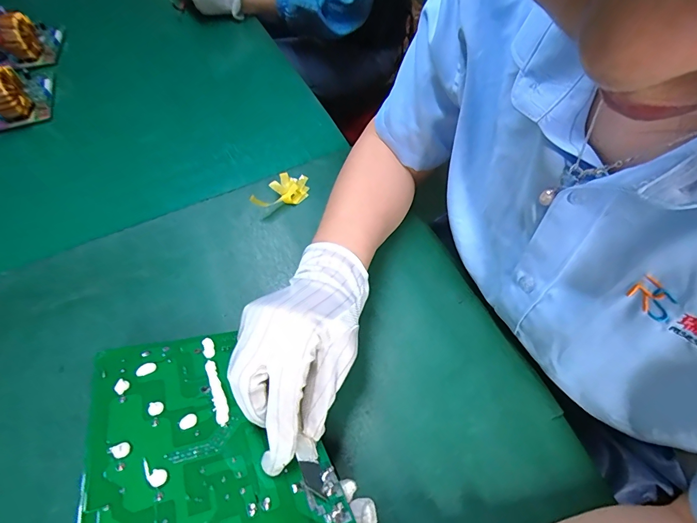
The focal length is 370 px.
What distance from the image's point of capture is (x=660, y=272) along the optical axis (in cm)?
20.2

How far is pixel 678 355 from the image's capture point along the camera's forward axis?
0.688 ft

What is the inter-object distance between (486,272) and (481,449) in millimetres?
149

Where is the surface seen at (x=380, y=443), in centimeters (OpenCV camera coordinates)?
(2.7, 15.1, 30.9)

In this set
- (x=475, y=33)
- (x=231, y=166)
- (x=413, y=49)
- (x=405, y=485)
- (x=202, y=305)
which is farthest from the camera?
(x=231, y=166)

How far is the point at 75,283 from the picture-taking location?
15.73 inches

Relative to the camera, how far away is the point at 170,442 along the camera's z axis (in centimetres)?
23.5

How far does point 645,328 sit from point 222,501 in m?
0.26

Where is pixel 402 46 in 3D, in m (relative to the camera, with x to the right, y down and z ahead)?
(0.134, -0.539, 0.931)

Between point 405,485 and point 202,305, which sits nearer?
point 405,485

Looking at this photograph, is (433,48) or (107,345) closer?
(433,48)

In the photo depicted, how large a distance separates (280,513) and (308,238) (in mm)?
266

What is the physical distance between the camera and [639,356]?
0.23 metres

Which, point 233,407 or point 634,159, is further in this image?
point 233,407

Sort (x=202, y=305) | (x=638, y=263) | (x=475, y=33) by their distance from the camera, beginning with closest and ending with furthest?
(x=638, y=263) → (x=475, y=33) → (x=202, y=305)

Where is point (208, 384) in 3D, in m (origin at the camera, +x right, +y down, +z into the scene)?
(-0.104, 0.092, 0.277)

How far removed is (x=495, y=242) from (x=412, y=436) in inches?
7.01

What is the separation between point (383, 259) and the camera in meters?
0.39

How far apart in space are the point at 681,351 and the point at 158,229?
46.8 centimetres

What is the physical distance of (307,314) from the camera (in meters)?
0.24

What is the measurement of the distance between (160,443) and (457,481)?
0.717ft

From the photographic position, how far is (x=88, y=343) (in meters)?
0.36

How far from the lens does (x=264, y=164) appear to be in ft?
1.58
